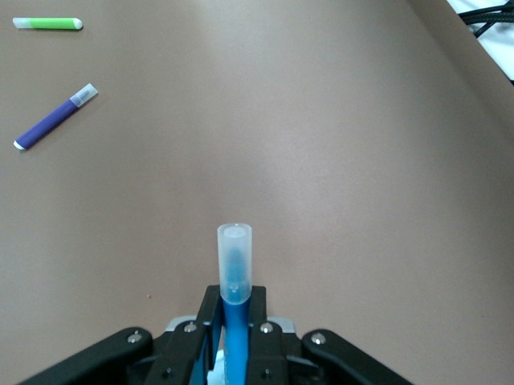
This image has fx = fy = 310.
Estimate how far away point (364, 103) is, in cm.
35.2
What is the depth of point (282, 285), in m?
0.30
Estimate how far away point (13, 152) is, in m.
0.43
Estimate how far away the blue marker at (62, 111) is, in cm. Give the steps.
True size ≈ 13.2 cm
Endpoints: (17, 148), (93, 87)
Size in the image = √((93 - 17)² + (148 - 87)²) = 97 px
Distance from the camera = focal length · true size / size in the image = 310 · 13.2 / 97 = 42.2 cm
